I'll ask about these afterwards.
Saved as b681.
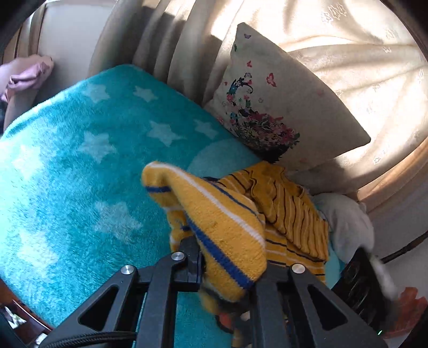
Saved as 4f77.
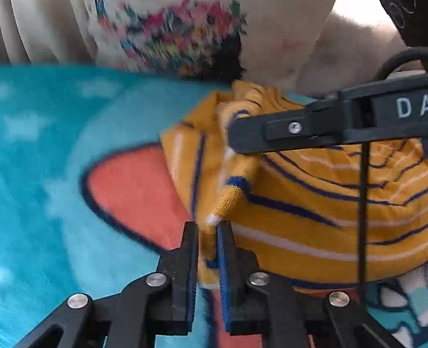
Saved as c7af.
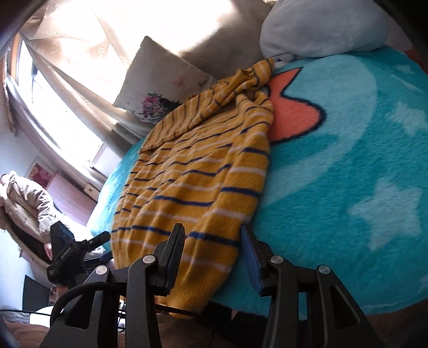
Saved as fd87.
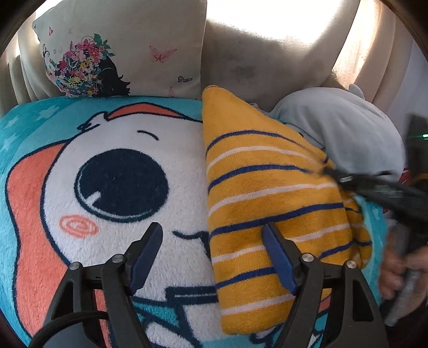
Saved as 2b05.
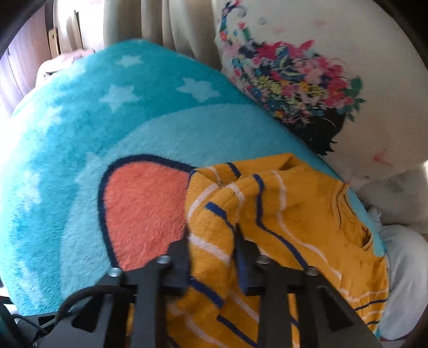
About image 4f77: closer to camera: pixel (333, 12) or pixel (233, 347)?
pixel (233, 347)
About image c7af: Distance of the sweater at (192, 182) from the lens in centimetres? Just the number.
19.0
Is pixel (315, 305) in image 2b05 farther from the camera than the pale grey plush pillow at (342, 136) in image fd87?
Nope.
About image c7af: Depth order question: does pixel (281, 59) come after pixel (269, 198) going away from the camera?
Yep.
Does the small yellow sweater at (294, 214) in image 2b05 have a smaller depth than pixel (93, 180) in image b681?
Yep.
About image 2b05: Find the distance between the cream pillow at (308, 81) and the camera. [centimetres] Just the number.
11.6
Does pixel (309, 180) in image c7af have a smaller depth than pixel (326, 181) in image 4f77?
Yep.
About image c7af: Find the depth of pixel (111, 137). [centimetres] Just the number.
78.2
